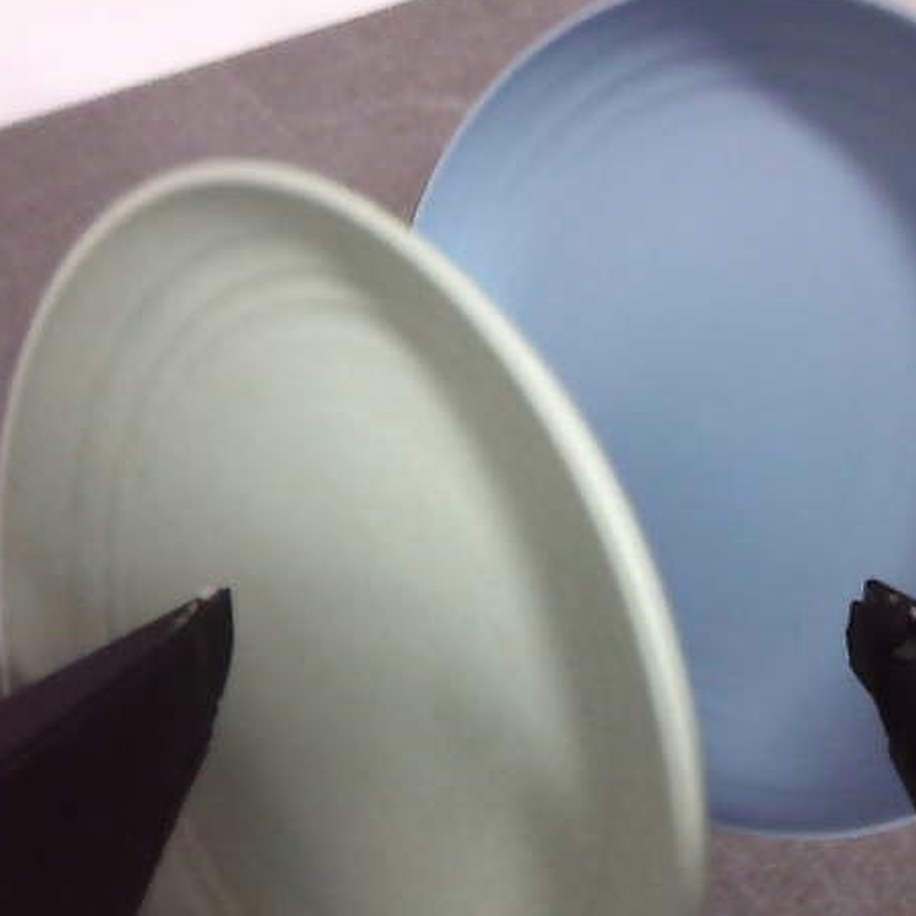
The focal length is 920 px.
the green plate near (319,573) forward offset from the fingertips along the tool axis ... 5 centimeters.
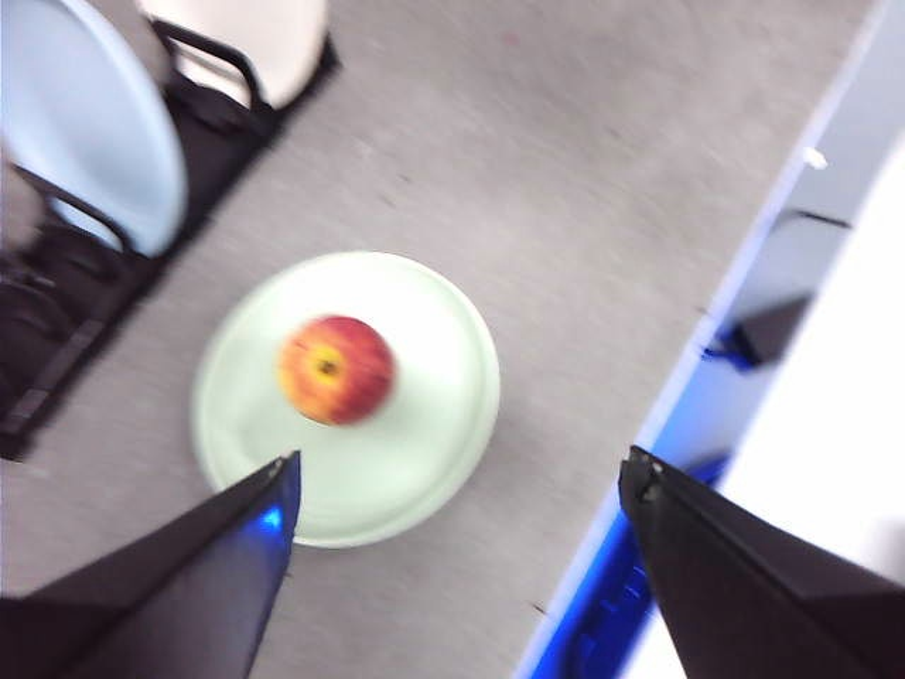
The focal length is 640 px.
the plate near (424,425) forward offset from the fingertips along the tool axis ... 27 centimeters.
